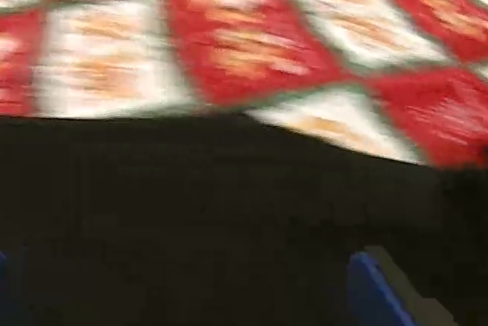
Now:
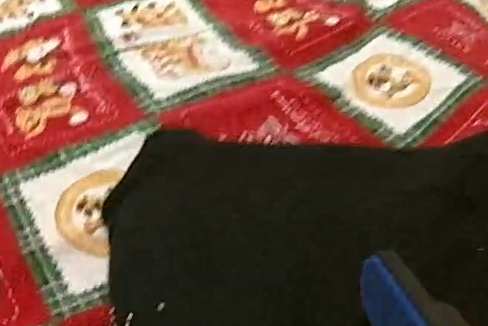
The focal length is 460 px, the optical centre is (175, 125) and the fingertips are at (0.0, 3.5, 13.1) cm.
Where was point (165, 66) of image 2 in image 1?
[358, 36]
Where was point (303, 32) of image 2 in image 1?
[473, 34]
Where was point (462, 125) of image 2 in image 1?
out of view
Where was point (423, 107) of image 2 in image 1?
out of view
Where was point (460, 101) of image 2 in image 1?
out of view
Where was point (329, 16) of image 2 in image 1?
out of view
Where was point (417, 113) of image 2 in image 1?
out of view
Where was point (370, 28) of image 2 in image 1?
out of view
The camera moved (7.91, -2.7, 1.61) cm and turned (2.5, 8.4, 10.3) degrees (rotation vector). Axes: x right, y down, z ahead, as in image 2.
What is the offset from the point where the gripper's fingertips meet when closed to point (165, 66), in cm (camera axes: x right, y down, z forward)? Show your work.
Match in image 1: (358, 36)
Lens distortion: too large to triangulate
Estimated depth: about 29.9 cm
Right of the camera = (x - centre x) * depth / focal length = (165 - 175) * 29.9 / 460 = -0.7 cm
Down from the camera = (y - centre y) * depth / focal length = (66 - 125) * 29.9 / 460 = -3.8 cm
Offset = (right, down, depth) - fingertips = (-0.7, -3.8, 29.9) - (0.0, 3.5, 13.1) = (-0.7, -7.3, 16.8) cm
Between the fingers? no
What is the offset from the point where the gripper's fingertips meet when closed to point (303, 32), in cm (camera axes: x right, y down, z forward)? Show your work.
Match in image 1: (473, 34)
Lens distortion: too large to triangulate
Estimated depth: about 31.4 cm
Right of the camera: about 9.1 cm
Down from the camera: about -6.6 cm
Offset = (right, down, depth) - fingertips = (9.1, -6.6, 31.4) - (0.0, 3.5, 13.1) = (9.1, -10.1, 18.3) cm
Between the fingers? no
